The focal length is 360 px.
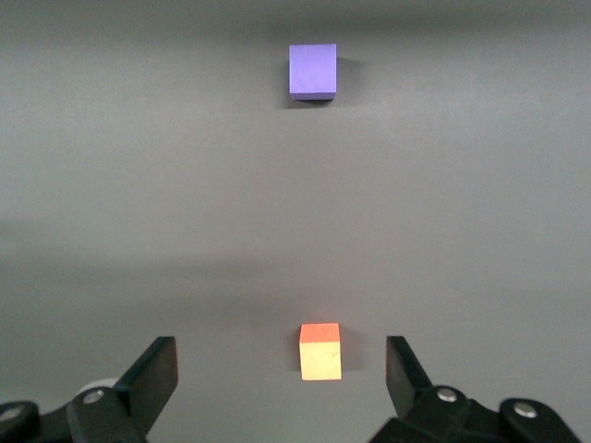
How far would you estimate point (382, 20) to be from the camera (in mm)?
497

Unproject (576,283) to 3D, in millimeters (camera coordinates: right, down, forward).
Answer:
(431, 94, 547)

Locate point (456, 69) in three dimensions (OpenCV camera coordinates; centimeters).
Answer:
(22.5, -21.7, 50.2)

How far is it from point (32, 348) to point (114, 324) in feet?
0.54

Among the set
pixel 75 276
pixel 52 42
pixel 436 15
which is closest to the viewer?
pixel 436 15

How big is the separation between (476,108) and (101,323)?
2.279ft

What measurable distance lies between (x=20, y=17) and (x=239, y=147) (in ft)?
1.23

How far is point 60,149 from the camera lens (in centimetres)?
56.0

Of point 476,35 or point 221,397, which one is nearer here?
point 476,35

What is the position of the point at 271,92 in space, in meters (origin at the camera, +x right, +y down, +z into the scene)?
(-0.039, -0.192, 0.524)

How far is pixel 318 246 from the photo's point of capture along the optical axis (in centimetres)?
56.3

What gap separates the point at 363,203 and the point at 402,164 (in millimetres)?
81

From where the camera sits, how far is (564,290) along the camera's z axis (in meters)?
0.55

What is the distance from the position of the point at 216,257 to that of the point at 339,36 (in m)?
0.38

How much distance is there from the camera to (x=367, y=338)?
586mm

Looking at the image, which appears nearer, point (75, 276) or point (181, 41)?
point (181, 41)

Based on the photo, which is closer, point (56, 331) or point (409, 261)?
point (409, 261)

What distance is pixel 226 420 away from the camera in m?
0.63

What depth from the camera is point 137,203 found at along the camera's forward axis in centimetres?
56.8

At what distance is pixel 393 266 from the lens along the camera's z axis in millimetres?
561

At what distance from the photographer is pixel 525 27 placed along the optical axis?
1.599 ft

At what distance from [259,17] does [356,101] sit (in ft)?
0.60

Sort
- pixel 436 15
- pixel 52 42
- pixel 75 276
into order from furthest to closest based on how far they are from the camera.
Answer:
pixel 75 276 → pixel 52 42 → pixel 436 15
